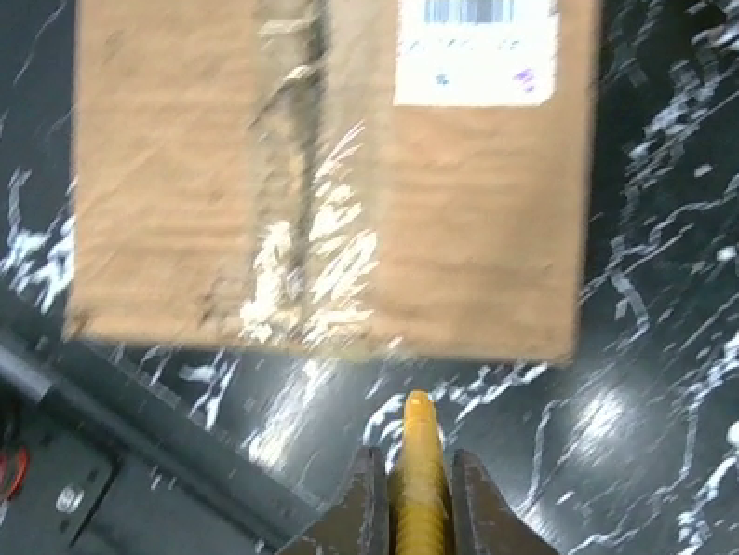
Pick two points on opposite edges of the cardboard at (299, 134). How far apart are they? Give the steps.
Actual size ≈ 18.6 cm
Edge pixels: (77, 128), (588, 144)
Size in pixels = sqrt((588 - 77)^2 + (144 - 128)^2) = 511 px
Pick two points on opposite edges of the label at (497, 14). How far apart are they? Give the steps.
Actual size ≈ 5.3 cm
Edge pixels: (400, 11), (558, 17)
Size in pixels = sqrt((558 - 400)^2 + (17 - 11)^2) = 158 px
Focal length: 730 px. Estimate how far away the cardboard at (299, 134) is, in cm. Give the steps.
Depth = focal length * actual size / size in pixels = 730 * 18.6 / 511 = 26.6 cm
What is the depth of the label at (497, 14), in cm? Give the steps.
Depth = focal length * actual size / size in pixels = 730 * 5.3 / 158 = 24.5 cm
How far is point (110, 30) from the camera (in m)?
0.264
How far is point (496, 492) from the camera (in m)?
0.118
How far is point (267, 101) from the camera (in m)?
0.255
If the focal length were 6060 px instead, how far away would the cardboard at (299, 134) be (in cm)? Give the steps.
Depth = focal length * actual size / size in pixels = 6060 * 18.6 / 511 = 220.6 cm
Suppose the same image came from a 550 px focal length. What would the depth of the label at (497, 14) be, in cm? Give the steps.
Depth = focal length * actual size / size in pixels = 550 * 5.3 / 158 = 18.4 cm
